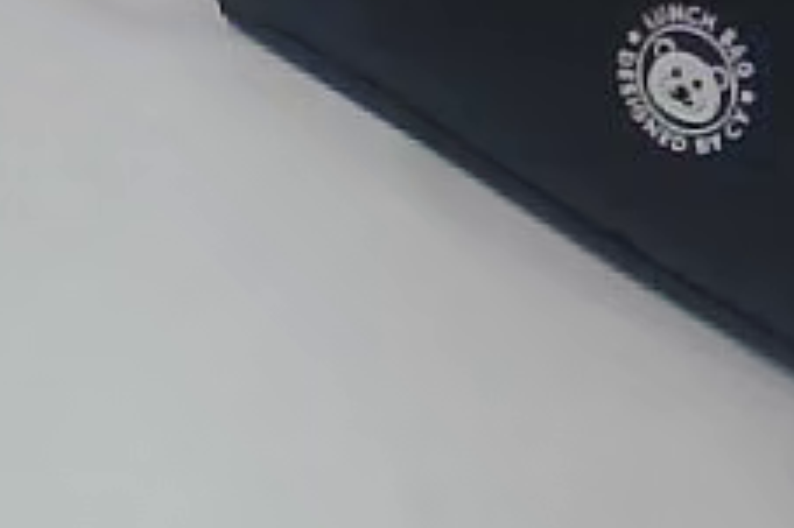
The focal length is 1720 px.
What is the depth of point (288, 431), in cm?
37.0
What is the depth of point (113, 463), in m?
0.361
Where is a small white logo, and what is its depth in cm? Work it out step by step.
Location: (680, 68)
Edge pixels: (687, 5), (687, 152)
Apparent size = 152 - 5 = 147 px
Real size ≈ 3.2 cm
Depth = focal length * real size / apparent size = 1720 * 3.2 / 147 = 37.4 cm
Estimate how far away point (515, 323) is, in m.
0.394
